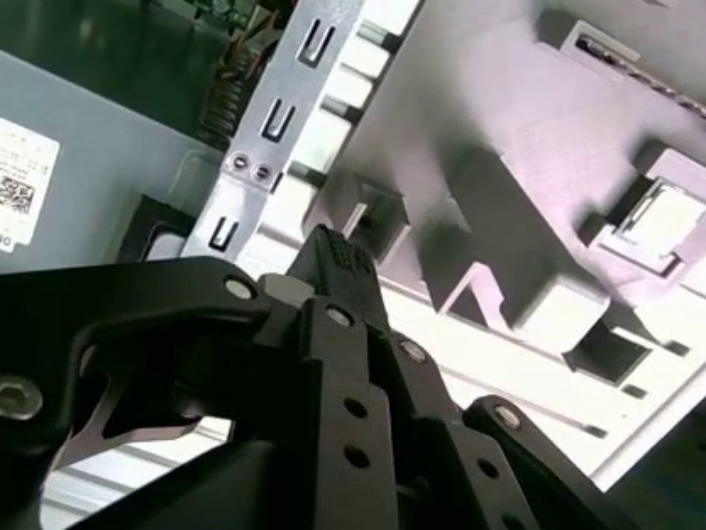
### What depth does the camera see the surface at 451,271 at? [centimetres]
About 37.3 cm

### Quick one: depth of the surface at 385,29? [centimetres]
About 34.0 cm

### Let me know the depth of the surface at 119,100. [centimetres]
About 19.1 cm

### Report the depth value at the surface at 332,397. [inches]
About 3.7 in

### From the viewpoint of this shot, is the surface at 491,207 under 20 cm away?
No

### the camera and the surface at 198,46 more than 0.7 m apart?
No

